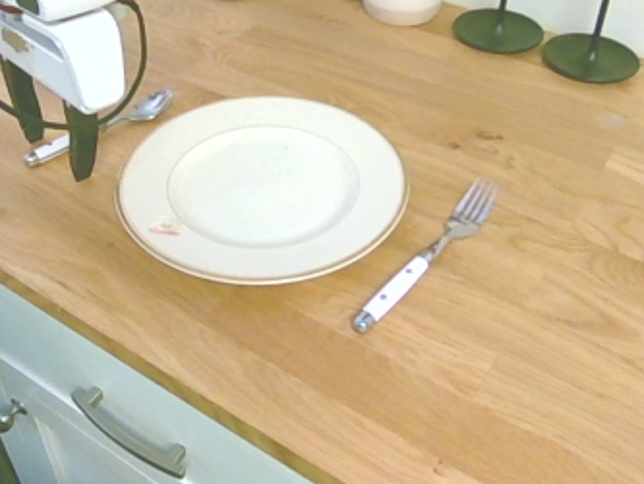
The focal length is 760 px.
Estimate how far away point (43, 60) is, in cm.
61.9
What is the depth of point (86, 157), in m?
0.675
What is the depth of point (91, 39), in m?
0.575
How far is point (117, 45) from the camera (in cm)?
59.1
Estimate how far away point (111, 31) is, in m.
0.585
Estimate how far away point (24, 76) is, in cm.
70.0
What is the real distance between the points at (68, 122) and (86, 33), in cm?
10.5
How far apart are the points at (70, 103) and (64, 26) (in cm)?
8.5
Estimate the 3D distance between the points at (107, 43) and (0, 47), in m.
0.145
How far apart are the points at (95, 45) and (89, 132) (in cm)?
10.6
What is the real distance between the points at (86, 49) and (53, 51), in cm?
4.4
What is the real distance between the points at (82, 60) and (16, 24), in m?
0.103
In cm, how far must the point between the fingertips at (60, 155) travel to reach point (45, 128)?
4.2
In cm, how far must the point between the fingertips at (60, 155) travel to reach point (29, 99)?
6.0
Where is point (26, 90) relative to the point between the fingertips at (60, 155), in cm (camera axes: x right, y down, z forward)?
-2.9, -6.1, -1.1
